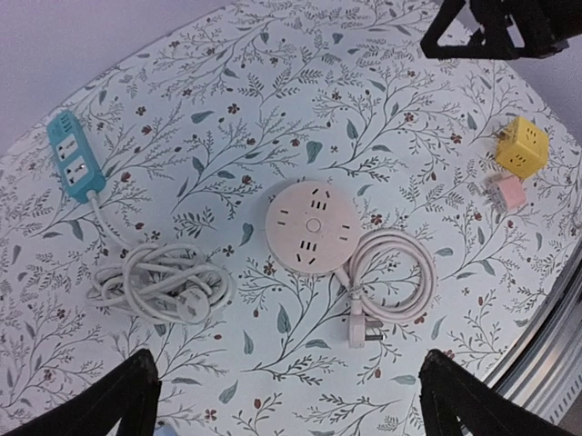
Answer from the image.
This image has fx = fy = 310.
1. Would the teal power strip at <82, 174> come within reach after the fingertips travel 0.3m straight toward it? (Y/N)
N
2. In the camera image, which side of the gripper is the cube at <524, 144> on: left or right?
right
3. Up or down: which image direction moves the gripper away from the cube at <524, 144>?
down
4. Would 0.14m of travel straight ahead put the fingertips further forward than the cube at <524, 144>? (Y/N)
N
